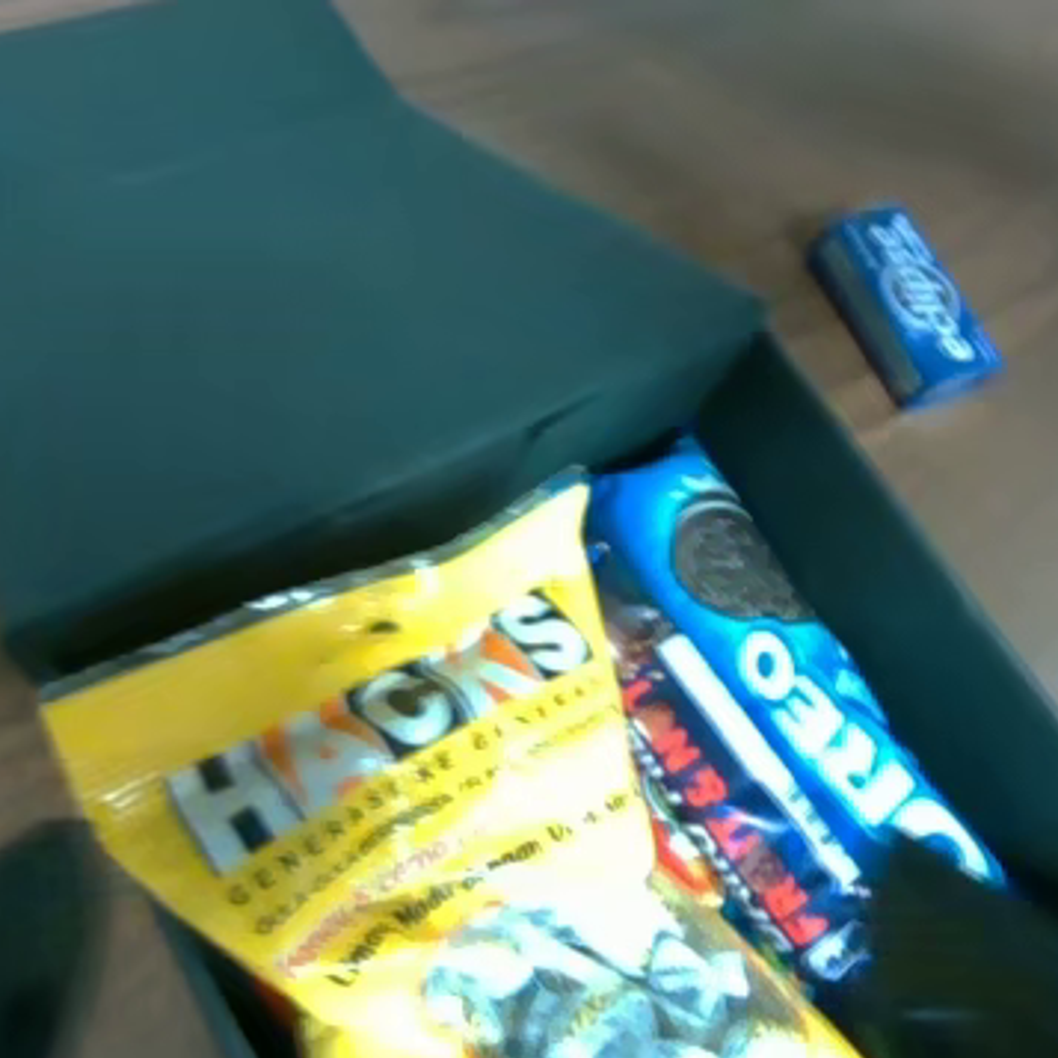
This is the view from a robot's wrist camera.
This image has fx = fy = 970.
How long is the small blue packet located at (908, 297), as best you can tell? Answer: roughly 8.0 centimetres
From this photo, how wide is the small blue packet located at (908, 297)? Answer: roughly 4.3 centimetres
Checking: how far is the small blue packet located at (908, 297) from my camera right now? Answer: roughly 35.5 centimetres
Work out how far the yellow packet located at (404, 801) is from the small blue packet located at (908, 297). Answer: roughly 28.4 centimetres
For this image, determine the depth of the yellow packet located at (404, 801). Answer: roughly 17.7 centimetres
